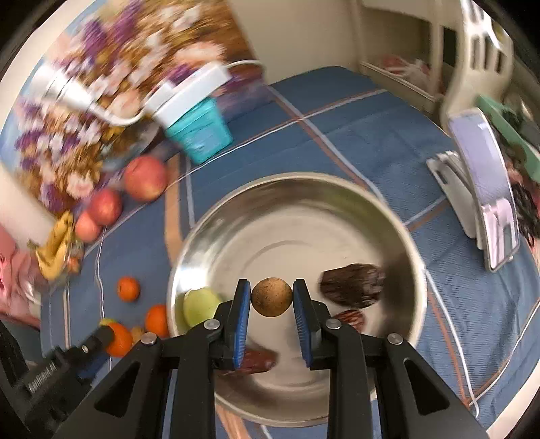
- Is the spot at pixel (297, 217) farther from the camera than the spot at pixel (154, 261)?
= no
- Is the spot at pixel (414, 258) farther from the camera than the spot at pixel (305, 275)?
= no
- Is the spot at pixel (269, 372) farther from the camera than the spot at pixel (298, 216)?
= no
